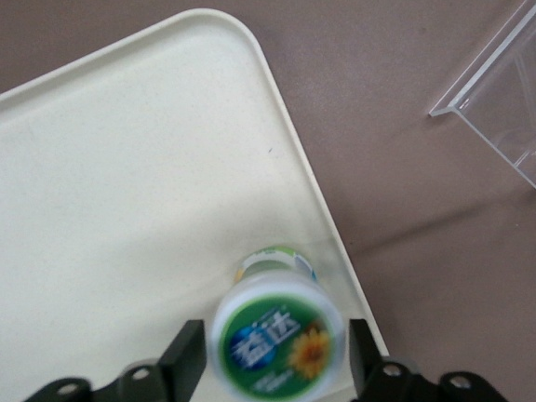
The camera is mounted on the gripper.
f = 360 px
hey which is nearer the gripper tips, the cream tray @ (140, 198) or the green gum @ (274, 350)?
The green gum

